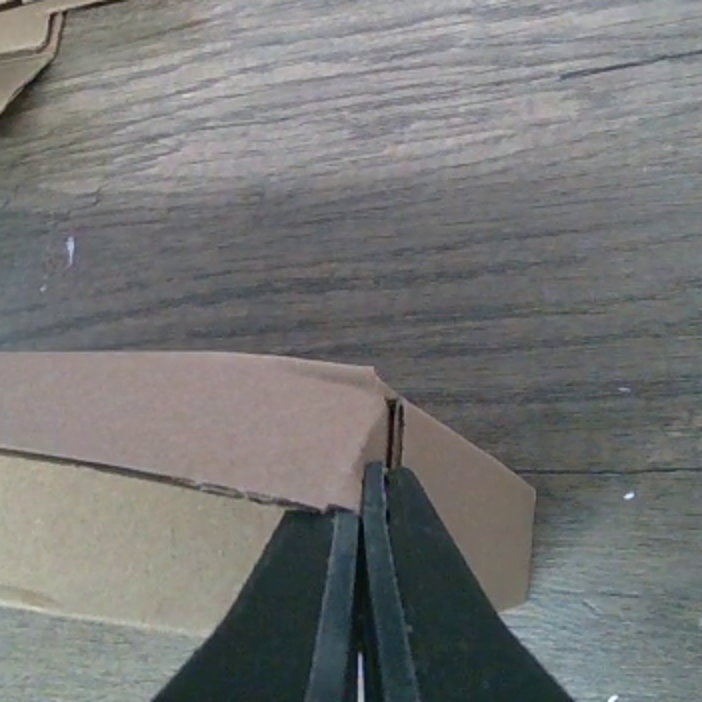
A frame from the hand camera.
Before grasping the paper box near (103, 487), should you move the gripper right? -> nope
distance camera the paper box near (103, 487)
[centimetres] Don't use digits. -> eleven centimetres
